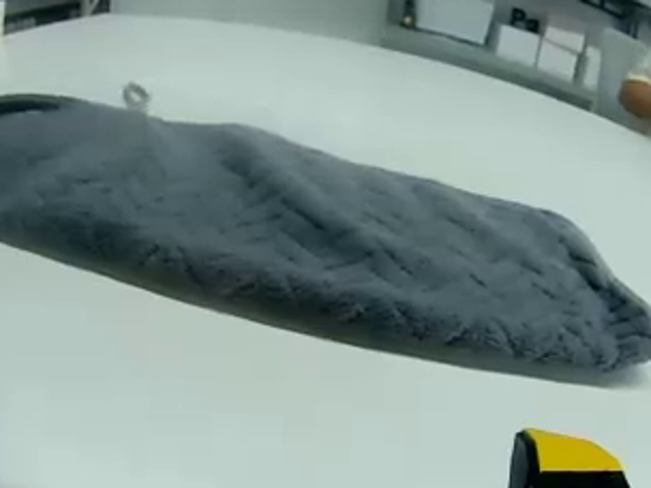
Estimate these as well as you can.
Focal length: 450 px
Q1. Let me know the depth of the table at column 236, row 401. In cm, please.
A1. 15.7

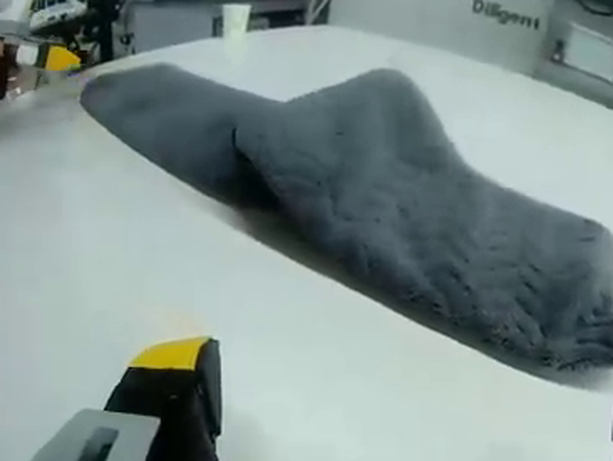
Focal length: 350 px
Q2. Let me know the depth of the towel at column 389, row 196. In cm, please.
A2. 24.6

